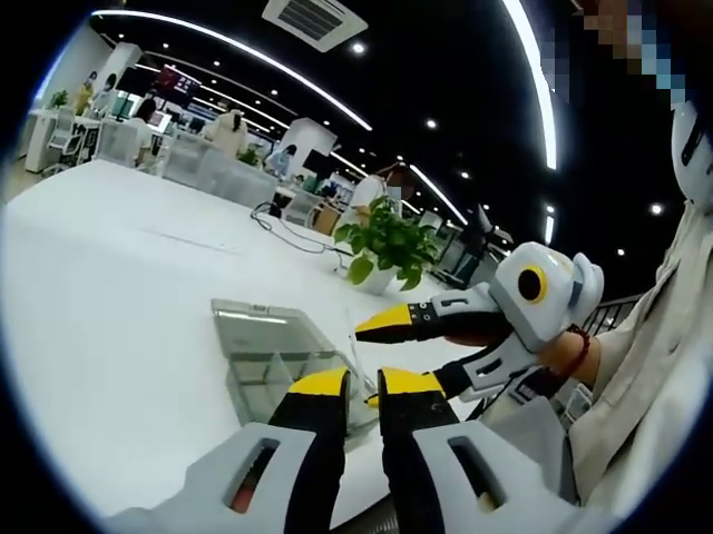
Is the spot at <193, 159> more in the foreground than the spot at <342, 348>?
no
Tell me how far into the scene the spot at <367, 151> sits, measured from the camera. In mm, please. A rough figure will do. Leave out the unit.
5549
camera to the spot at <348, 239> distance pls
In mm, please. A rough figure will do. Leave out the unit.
758
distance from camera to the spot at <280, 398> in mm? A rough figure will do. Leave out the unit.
232
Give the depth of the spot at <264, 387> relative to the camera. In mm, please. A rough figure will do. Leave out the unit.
235
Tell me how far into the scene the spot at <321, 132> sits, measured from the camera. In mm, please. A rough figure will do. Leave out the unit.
5090
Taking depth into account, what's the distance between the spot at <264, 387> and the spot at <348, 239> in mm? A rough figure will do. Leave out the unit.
576
